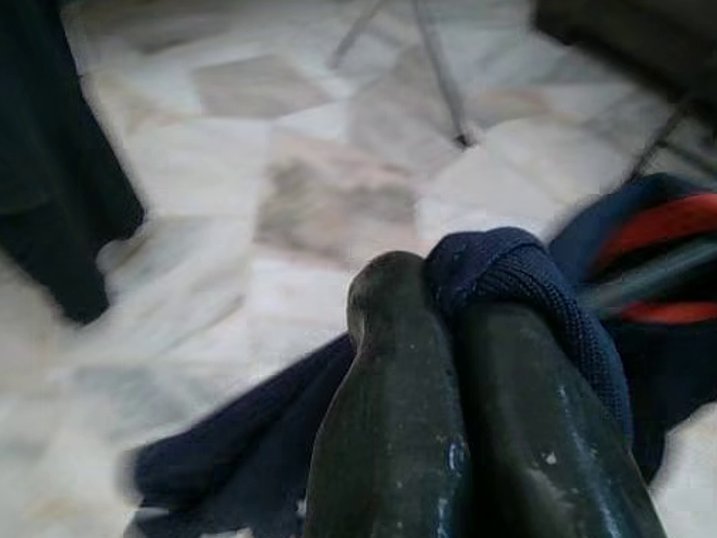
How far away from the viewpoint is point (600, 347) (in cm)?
7.3

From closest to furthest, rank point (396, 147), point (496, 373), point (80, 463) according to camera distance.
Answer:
point (496, 373) < point (80, 463) < point (396, 147)

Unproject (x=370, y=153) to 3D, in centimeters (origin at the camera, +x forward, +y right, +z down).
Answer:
(122.8, 2.7, -24.9)

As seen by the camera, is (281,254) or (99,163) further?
(281,254)

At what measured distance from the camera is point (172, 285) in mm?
991

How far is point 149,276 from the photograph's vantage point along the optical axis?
3.281 feet

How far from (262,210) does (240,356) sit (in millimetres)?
317

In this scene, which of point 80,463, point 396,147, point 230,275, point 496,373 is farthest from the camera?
point 396,147

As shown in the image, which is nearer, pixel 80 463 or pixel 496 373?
pixel 496 373

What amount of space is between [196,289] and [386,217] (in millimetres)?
376

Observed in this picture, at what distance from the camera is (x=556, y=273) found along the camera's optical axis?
0.254 ft

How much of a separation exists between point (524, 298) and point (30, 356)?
988 mm

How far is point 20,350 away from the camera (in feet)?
2.982

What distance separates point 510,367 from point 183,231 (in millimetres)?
1063

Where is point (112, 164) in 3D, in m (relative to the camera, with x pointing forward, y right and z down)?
(0.867, -0.362, -0.154)

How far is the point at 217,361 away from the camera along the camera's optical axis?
90.7cm

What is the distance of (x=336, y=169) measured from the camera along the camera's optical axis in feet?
3.906

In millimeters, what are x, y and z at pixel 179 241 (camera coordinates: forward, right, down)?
(1052, -321, -50)

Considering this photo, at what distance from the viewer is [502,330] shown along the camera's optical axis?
0.065 meters

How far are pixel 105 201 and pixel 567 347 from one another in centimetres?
92.0

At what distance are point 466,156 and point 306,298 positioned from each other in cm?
50.8

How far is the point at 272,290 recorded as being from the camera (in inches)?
39.09
